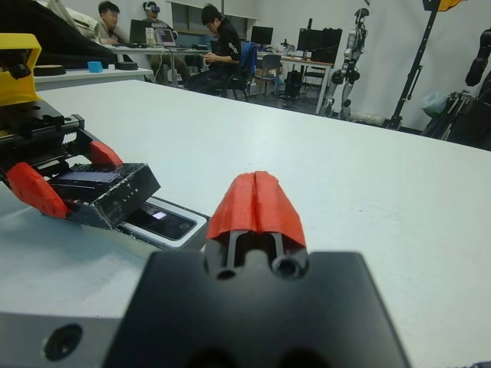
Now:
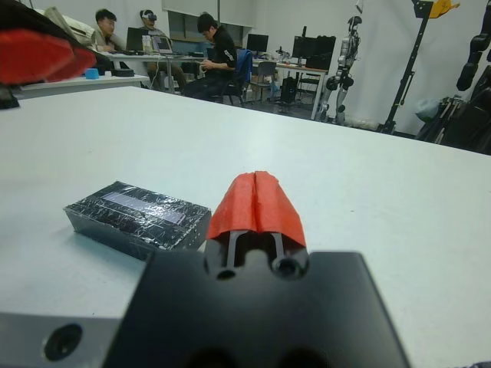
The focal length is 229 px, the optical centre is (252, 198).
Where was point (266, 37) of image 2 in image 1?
[271, 29]
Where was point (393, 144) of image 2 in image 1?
[399, 141]
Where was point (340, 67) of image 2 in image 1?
[346, 61]
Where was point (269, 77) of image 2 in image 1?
[274, 71]
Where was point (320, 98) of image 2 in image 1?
[325, 92]
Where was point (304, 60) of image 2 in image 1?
[309, 54]
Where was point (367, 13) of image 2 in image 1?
[375, 5]
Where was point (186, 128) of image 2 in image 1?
[189, 123]
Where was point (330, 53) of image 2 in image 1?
[336, 46]
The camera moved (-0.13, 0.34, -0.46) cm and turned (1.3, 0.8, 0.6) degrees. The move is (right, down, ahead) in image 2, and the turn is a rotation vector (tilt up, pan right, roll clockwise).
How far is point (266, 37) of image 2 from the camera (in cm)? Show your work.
In image 1: (271, 29)
Lens distortion: small
Without the rotation = (271, 29) rotated by (-1.3, -0.8, -0.6) degrees = (266, 37)
Shift in x = 266 − 266 = 0 px, too small to triangulate
Estimated depth ≈ 354.4 cm
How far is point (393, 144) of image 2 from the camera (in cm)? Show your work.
In image 1: (399, 141)
Lens distortion: small
Without the rotation = (399, 141) rotated by (-1.3, -0.8, -0.6) degrees = (393, 145)
Shift in y = 145 − 144 = 1 px, too small to triangulate
Estimated depth ≈ 53.6 cm
